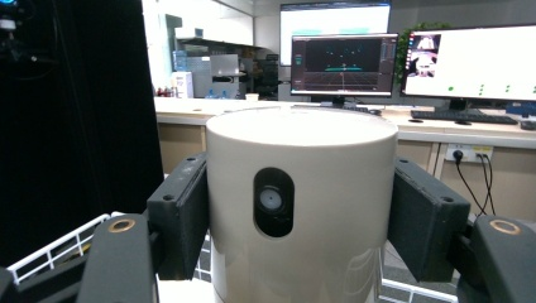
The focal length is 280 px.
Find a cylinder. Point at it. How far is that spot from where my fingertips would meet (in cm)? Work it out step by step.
Where the fingertips would meet: pixel (289, 167), depth: about 11.2 cm
Cylinder: pixel (300, 160), depth: about 6.3 cm
Ahead = object depth - fingertip depth = 6.3 - 11.2 = -4.9 cm
Right of the fingertips: about -0.1 cm
Down from the fingertips: about -0.4 cm
Total distance = sqrt(ahead^2 + right^2 + down^2) = sqrt((-4.9)^2 + (-0.1)^2 + (-0.4)^2) = 4.9 cm
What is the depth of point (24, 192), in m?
1.179
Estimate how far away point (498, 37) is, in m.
1.309
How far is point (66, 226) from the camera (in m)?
1.357
